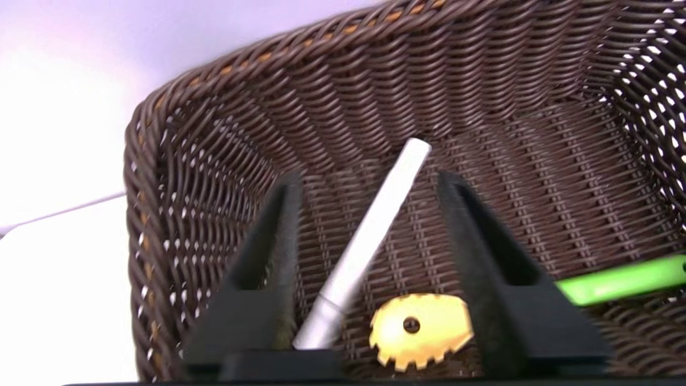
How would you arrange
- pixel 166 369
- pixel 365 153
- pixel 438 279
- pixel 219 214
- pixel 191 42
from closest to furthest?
1. pixel 166 369
2. pixel 191 42
3. pixel 219 214
4. pixel 438 279
5. pixel 365 153

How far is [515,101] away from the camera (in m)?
0.219

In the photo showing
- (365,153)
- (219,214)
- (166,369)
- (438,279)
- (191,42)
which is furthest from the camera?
(365,153)

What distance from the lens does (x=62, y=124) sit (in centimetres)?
18.9

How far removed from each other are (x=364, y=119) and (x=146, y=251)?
134 mm

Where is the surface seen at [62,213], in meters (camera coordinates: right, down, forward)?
(-0.236, 0.020, 0.291)

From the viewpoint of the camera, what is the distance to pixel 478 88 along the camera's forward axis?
0.202m

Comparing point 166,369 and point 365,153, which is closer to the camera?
point 166,369

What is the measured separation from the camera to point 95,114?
187mm

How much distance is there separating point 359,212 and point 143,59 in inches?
5.78

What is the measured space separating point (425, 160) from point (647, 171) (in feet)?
0.422

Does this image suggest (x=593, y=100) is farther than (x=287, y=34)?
Yes

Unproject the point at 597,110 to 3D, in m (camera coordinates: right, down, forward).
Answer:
(0.164, -0.051, 0.219)

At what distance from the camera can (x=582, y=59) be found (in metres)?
0.199

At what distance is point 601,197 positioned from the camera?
0.672 feet

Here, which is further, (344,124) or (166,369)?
(344,124)

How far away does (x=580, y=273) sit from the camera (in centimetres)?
19.5

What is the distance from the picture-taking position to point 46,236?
28.8cm

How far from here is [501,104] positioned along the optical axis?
0.219 metres

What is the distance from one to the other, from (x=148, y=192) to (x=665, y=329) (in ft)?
0.812

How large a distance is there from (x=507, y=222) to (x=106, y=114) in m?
0.241

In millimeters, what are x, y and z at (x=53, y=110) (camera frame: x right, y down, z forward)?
(-149, -42, 178)
